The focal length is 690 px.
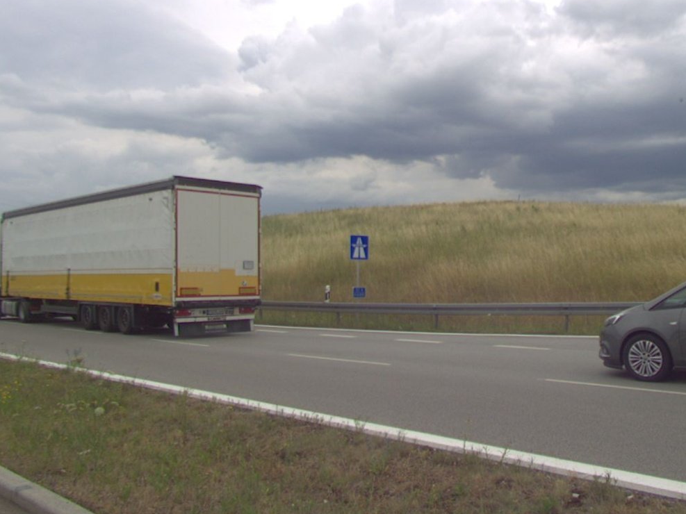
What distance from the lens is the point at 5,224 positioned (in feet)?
91.5

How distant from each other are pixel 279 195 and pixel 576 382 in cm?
1148

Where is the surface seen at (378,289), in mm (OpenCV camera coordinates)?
(1521, 1348, 29098)

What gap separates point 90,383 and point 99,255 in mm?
12561

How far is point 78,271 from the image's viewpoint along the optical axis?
73.8 feet

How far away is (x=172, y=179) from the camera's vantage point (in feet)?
59.4

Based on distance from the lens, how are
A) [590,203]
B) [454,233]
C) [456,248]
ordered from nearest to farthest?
[456,248], [454,233], [590,203]

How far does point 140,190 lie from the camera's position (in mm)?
19448

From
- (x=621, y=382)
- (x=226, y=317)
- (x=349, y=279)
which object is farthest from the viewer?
(x=349, y=279)

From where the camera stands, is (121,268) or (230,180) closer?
(230,180)

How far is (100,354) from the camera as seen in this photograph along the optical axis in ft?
48.5

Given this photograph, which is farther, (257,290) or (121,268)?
(121,268)

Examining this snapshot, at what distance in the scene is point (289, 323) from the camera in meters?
23.6

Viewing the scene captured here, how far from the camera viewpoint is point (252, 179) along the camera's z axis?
59.8ft

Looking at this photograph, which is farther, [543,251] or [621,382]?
[543,251]

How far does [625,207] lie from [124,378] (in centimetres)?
3946

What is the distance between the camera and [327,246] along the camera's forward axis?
4266cm

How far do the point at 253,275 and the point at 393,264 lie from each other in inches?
612

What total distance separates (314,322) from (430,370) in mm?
12161

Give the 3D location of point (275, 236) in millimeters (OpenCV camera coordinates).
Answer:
(-1720, -521, 18560)

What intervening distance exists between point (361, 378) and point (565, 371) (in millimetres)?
3135

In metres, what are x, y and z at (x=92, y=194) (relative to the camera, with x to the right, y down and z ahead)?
(-7.44, -1.81, 21.80)

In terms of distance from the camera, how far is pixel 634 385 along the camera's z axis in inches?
337
